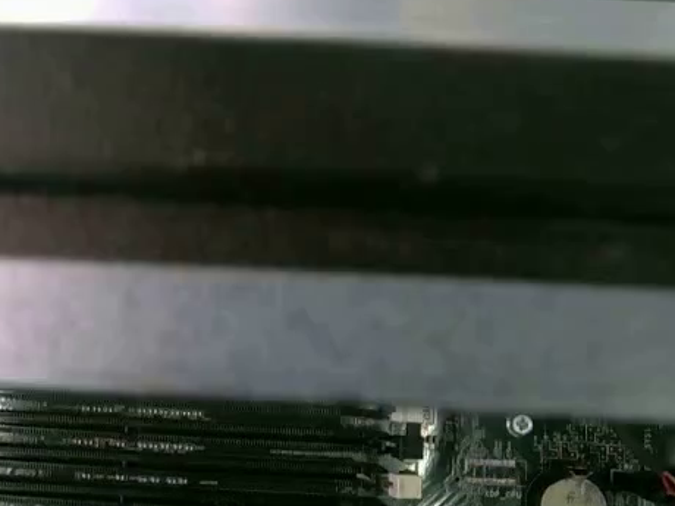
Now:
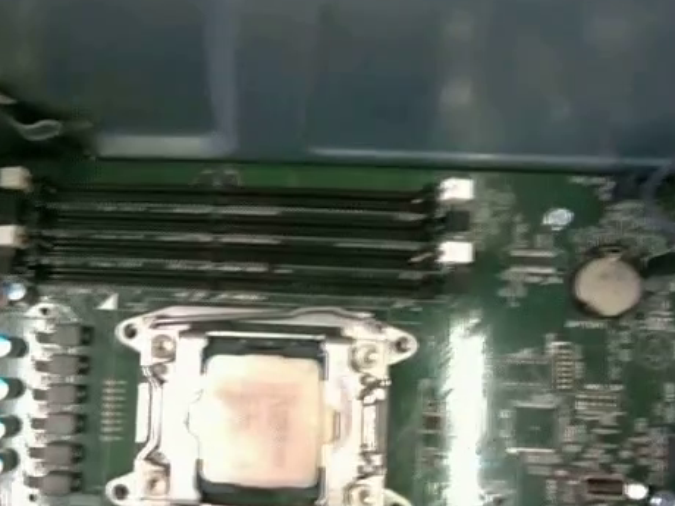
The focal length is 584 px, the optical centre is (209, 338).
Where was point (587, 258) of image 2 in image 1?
[551, 472]
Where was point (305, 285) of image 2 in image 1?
[234, 502]
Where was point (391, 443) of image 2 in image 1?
out of view
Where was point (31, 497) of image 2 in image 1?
out of view
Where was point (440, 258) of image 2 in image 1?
[387, 490]
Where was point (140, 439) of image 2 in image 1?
out of view
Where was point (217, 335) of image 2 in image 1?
out of view
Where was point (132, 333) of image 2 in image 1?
out of view
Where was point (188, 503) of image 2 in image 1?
out of view
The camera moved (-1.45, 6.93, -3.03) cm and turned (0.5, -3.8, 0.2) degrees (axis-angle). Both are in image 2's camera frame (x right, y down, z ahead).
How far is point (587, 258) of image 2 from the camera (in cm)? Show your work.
Same point in image 1: (551, 472)
Lens distortion: small
With the camera's turn undone = (551, 472) rotated by (-0.5, 3.8, -0.2) degrees = (607, 482)
Parallax in y = 482 - 258 = 224 px
Pixels from centre = 482 - 338 = 144 px
Depth = (focal length · move down - pixels from centre · move ahead) / parallax = (584 · 6.93 - 144 · (-3.03)) / 224 = (4047.12 - (-436.32)) / 224 = 4483.44 / 224 = 20.0 cm
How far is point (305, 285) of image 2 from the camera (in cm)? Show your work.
Same point in image 1: (234, 502)
Lens distortion: small
With the camera's turn undone = (234, 502) rotated by (-0.5, 3.8, -0.2) degrees = (274, 508)
Parallax in y = 508 - 285 = 223 px
Pixels from centre = 508 - 338 = 170 px
Depth = (focal length · move down - pixels from centre · move ahead) / parallax = (584 · 6.93 - 170 · (-3.03)) / 223 = (4047.12 - (-515.1)) / 223 = 4562.22 / 223 = 20.5 cm
